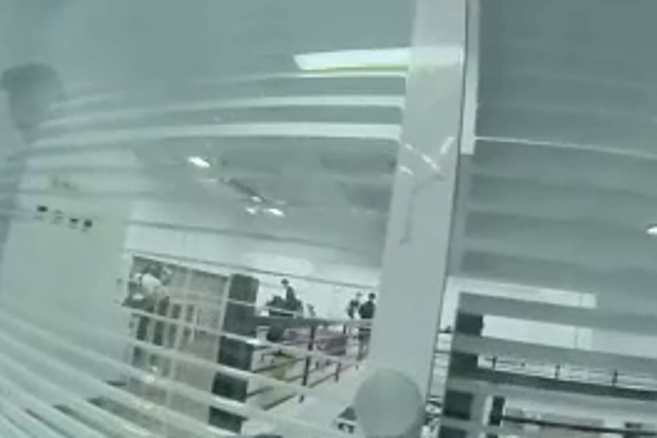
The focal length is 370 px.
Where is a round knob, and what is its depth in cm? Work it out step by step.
Location: (386, 406)
Edge pixels: (357, 416), (421, 394)
Size in the image = √((421 − 357)² + (416 − 394)²) = 68 px
Real size ≈ 3.2 cm
Distance = focal length × real size ÷ size in the image = 370 × 3.2 ÷ 68 = 17.4 cm
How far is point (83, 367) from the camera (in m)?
0.274
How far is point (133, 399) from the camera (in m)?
0.249
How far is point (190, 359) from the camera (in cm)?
23.9
